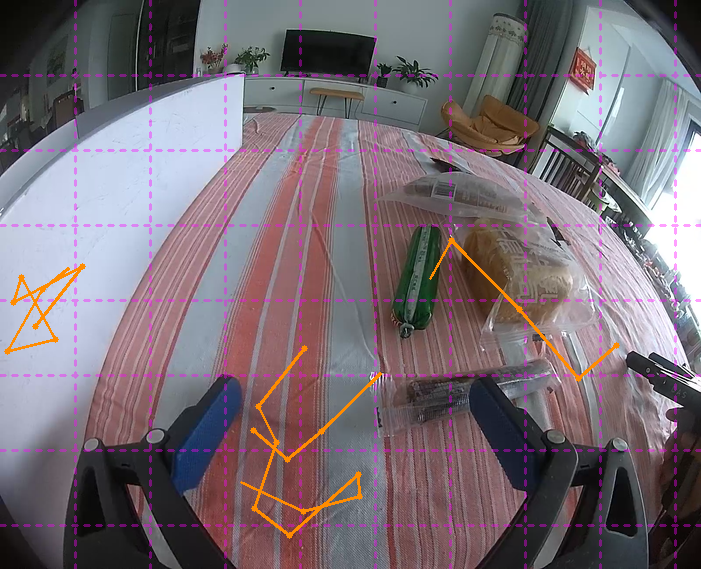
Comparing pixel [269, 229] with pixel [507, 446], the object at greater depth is pixel [269, 229].
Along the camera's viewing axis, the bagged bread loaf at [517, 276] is 0.143 m out.
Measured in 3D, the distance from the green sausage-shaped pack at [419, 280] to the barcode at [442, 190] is 0.097 m.
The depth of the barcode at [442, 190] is 0.202 m.
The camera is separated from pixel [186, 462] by 0.056 m.
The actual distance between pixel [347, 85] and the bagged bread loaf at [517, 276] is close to 2.761 m.
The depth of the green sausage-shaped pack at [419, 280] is 0.158 m.
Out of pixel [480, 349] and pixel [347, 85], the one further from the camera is pixel [347, 85].
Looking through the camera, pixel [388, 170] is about 0.298 m away.
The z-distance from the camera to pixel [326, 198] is 0.230 m.
